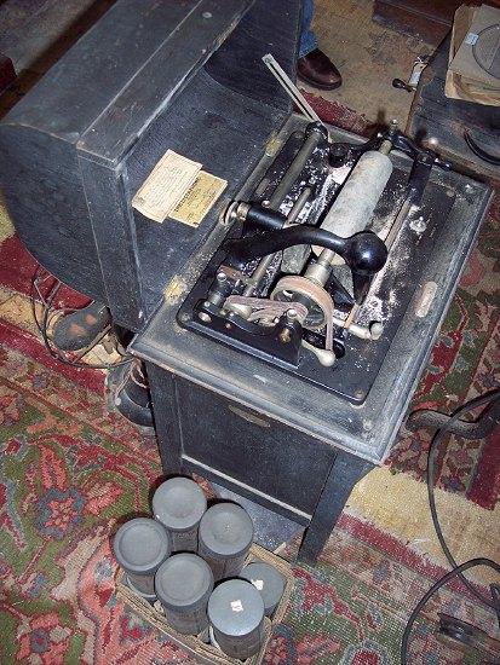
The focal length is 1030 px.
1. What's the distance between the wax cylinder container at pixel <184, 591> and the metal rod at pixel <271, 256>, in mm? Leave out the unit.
464
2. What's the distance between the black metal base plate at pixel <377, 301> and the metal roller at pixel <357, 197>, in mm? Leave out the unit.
130
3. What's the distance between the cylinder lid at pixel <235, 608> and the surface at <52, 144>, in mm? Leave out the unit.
674
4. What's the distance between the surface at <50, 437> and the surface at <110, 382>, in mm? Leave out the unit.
134
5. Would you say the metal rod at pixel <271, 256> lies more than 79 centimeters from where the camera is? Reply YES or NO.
YES
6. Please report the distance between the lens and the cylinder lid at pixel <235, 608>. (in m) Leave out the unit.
1.379
